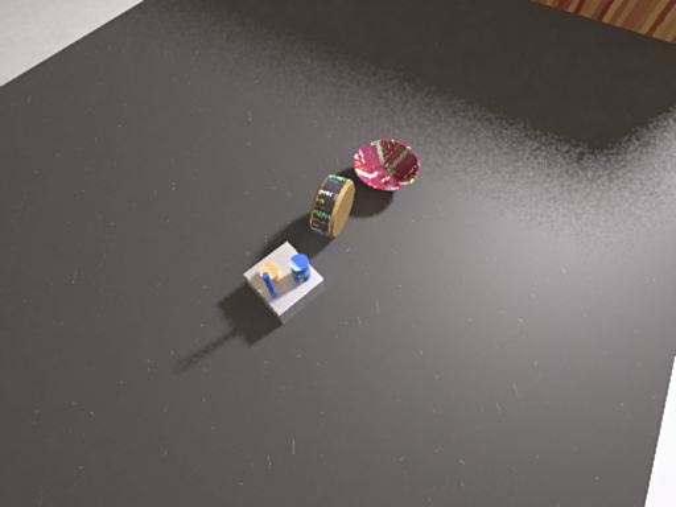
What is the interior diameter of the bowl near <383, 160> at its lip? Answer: 9.7 centimeters
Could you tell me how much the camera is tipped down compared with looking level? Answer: 62 degrees
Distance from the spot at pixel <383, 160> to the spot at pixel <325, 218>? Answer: 18.1 centimeters
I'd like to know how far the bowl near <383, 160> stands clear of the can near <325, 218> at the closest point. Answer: 2.2 centimeters
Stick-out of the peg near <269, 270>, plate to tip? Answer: 1.2 centimeters
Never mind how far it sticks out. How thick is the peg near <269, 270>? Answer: 2.4 centimeters
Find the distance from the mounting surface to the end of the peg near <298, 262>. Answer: 3.7 centimeters
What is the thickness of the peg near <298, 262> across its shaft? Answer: 2.3 centimeters
